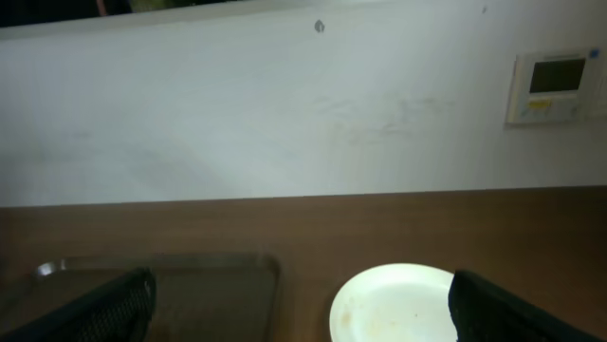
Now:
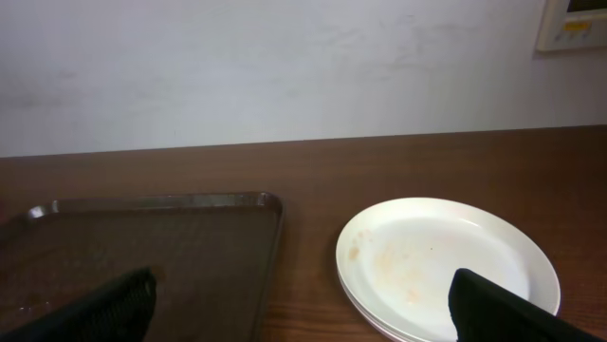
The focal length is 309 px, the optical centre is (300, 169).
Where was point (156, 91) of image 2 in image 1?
[162, 149]
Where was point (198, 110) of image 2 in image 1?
[202, 167]
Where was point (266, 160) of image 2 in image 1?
[264, 216]
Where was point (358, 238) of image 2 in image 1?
[350, 304]
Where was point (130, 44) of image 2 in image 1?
[142, 108]
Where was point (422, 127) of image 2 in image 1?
[409, 186]
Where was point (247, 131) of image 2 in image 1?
[246, 187]
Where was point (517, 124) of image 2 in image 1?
[495, 185]
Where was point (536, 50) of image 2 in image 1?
[506, 123]
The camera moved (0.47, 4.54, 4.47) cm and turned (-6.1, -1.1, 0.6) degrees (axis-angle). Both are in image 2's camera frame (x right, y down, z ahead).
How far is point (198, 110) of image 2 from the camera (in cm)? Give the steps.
In image 1: (202, 167)
Lens distortion: small
Corrected for the turn = (202, 167) rotated by (6.1, 1.1, -0.6) degrees = (208, 135)
Shift in y = 135 - 110 = 25 px
Pixels from centre = 135 - 169 = -34 px
Depth = (focal length * move down - pixels from centre * move ahead) / shift = (309 * 4.54 - (-34) * 4.47) / 25 = (1402.86 - (-151.98)) / 25 = 1554.84 / 25 = 62.2 cm
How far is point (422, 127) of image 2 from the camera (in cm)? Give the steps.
In image 1: (409, 186)
Lens distortion: small
Corrected for the turn = (409, 186) rotated by (6.1, 1.1, -0.6) degrees = (416, 152)
Shift in y = 152 - 127 = 25 px
Pixels from centre = 152 - 169 = -17 px
Depth = (focal length * move down - pixels from centre * move ahead) / shift = (309 * 4.54 - (-17) * 4.47) / 25 = (1402.86 - (-75.99)) / 25 = 1478.85 / 25 = 59.2 cm
